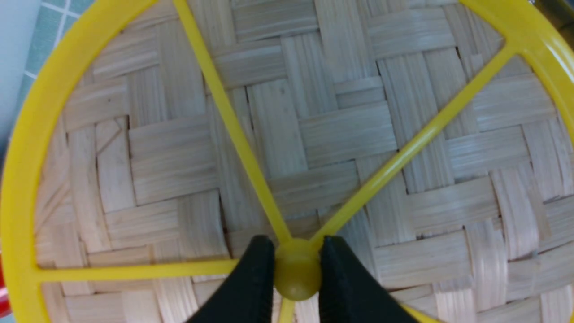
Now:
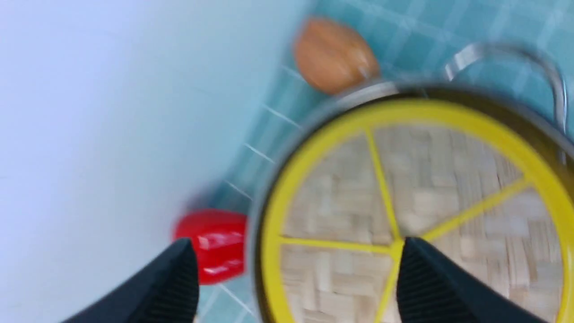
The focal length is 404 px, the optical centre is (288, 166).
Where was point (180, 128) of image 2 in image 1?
out of view
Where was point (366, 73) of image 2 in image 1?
out of view
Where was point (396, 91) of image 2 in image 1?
out of view
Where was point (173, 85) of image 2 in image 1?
out of view
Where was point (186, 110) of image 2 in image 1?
out of view
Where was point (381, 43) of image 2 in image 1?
out of view
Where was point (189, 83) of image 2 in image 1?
out of view
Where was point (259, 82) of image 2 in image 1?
out of view
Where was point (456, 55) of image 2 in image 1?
out of view
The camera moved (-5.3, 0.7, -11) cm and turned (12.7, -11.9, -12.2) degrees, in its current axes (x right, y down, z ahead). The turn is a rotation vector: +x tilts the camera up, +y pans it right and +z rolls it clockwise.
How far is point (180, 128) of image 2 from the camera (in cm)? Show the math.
Match in image 1: out of view, so can't triangulate
Estimated depth ≈ 39.4 cm
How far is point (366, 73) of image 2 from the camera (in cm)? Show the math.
Match in image 1: out of view, so can't triangulate
Estimated depth ≈ 35.4 cm
